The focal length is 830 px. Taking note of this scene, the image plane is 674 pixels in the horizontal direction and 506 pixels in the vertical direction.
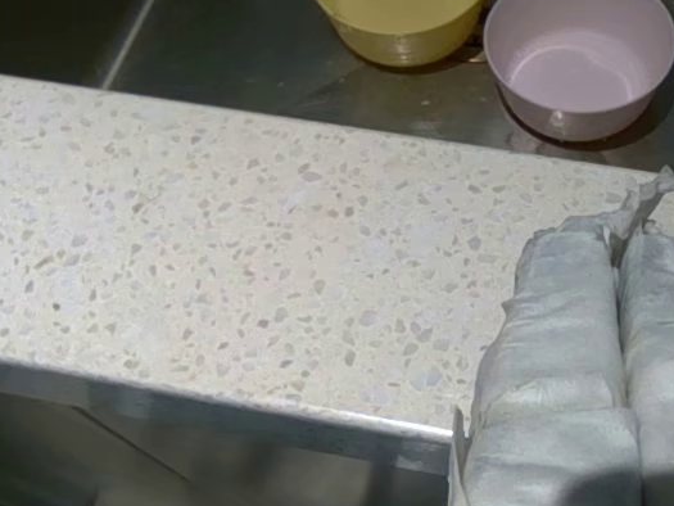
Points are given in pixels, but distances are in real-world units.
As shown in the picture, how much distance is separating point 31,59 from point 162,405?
0.37 metres

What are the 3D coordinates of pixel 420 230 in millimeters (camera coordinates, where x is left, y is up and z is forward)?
(-27, 7, 263)

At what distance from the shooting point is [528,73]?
1.768 ft

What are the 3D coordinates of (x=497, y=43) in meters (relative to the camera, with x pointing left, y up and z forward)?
(-0.104, 0.136, 0.535)

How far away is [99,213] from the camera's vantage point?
0.956ft

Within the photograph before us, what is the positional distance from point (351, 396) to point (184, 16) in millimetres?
462

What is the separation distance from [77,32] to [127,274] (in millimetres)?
368

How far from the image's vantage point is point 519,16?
0.54m

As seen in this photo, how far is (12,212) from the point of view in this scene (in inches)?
11.70

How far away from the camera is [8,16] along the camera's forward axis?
549mm

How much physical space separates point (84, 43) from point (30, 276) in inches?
14.11

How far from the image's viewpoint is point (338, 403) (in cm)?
23.9

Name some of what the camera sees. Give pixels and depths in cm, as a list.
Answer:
- counter [217, 234]: 27.8 cm
- pale pink bowl [578, 49]: 54.0 cm

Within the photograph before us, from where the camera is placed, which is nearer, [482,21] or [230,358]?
[230,358]

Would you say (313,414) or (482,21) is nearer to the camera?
(313,414)

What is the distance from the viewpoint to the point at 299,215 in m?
0.28

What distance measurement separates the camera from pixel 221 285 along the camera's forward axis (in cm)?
26.9

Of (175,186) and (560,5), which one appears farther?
(560,5)
